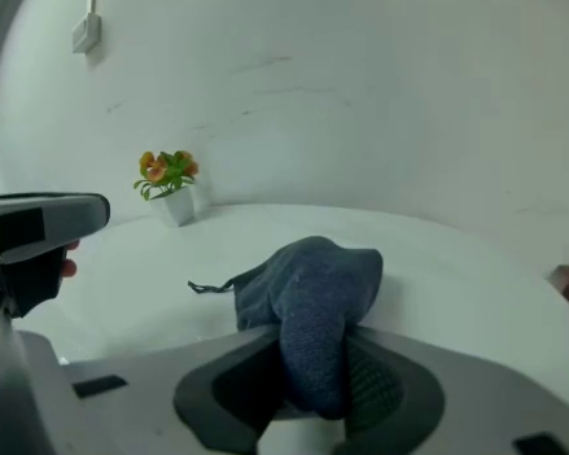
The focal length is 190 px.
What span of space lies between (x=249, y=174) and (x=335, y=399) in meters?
0.400

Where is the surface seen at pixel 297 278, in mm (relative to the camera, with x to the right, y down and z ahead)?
(7, 27, 103)

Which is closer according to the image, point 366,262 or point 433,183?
point 366,262

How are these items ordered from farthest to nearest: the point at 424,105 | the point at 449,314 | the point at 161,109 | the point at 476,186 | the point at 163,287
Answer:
the point at 161,109
the point at 476,186
the point at 424,105
the point at 163,287
the point at 449,314

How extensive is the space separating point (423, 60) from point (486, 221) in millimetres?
395

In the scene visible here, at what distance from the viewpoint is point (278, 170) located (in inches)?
15.43

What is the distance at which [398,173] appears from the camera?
338 mm

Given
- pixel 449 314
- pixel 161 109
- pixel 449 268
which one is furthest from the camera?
pixel 161 109

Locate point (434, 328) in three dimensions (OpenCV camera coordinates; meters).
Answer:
(0.108, 0.077, 0.109)

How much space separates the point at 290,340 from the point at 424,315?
0.114 meters

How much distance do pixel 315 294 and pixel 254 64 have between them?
0.401 metres

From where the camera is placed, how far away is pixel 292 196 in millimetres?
409

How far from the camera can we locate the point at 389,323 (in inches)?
4.99

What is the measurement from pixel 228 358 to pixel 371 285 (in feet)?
0.283

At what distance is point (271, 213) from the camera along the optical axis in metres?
0.359

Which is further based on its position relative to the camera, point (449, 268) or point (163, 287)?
point (163, 287)

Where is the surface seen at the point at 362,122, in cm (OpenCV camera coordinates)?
(13.6, -19.3, 31.2)

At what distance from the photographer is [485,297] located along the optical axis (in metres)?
0.110

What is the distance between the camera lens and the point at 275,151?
1.227 feet

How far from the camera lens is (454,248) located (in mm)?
173

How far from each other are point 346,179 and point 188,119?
0.357m

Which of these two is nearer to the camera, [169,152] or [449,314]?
[449,314]

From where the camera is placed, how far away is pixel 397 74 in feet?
0.840
